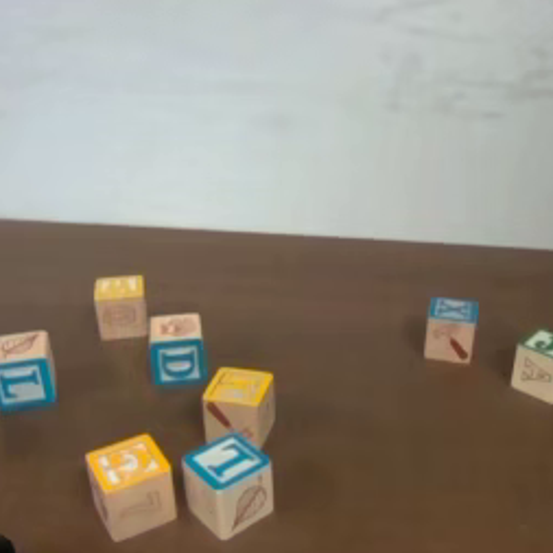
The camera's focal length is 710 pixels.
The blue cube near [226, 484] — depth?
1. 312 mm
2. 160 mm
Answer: 1.
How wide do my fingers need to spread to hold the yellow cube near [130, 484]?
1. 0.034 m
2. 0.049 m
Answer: 1.
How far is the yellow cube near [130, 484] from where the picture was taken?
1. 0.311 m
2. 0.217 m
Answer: 1.
